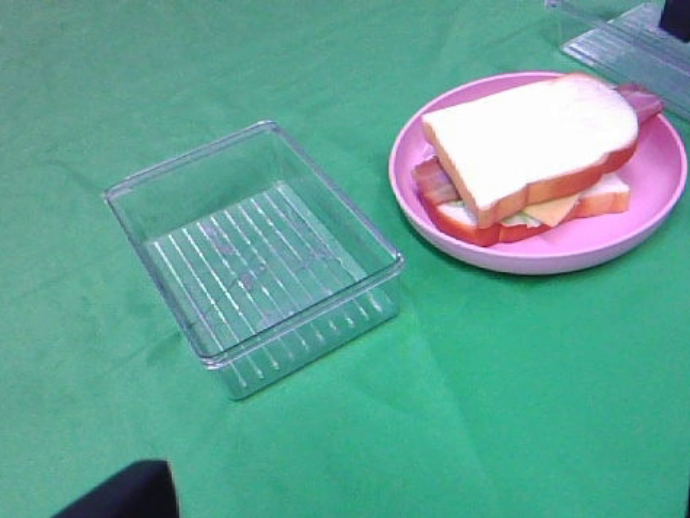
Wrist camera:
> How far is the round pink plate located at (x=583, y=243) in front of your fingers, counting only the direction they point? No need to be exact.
38 cm ahead.
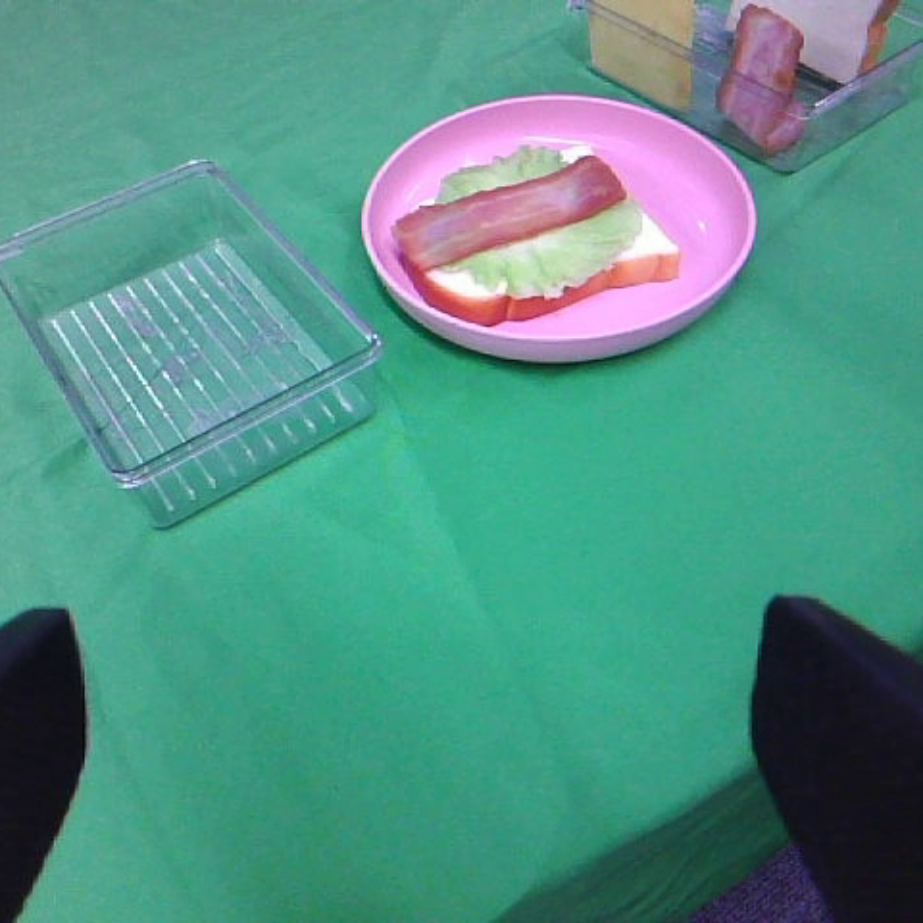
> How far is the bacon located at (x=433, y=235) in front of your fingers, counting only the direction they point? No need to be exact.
41 cm ahead.
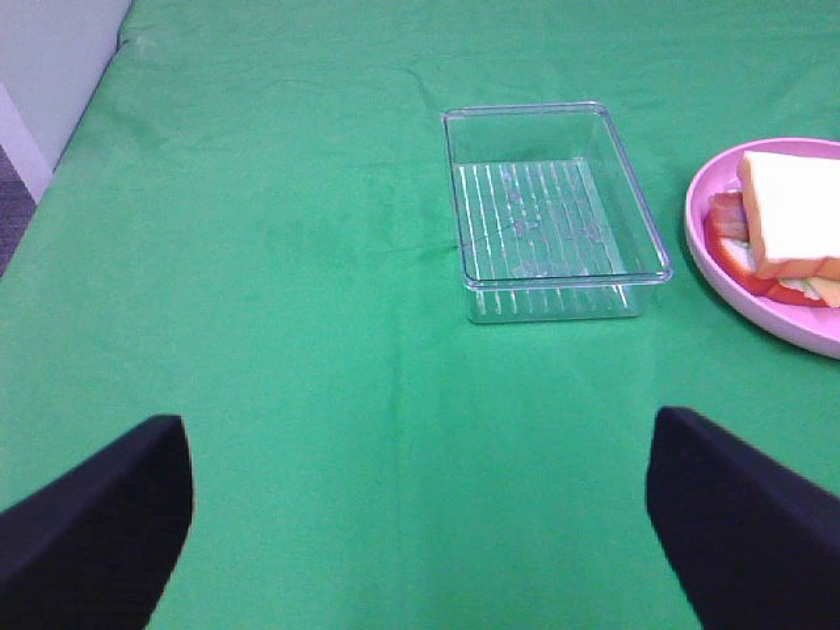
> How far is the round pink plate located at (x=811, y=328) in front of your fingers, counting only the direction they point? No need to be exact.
27 cm ahead.
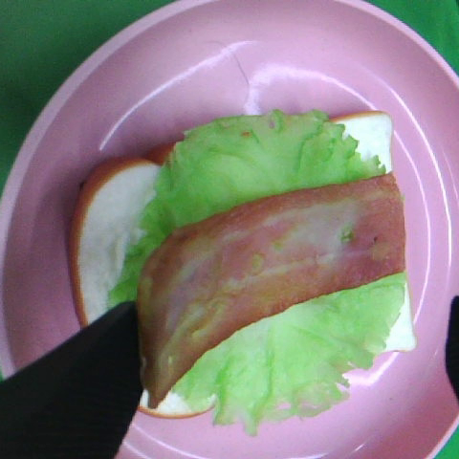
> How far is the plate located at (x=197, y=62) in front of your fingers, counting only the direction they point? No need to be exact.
8 cm ahead.
